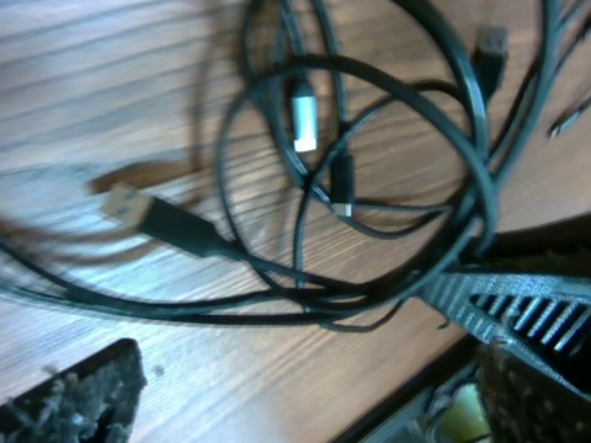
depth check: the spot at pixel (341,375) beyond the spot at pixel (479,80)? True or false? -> True
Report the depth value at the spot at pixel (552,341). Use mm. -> 121 mm
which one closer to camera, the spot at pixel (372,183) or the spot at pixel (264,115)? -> The spot at pixel (264,115)
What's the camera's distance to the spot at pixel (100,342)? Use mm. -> 172 mm
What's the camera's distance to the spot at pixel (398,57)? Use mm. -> 183 mm
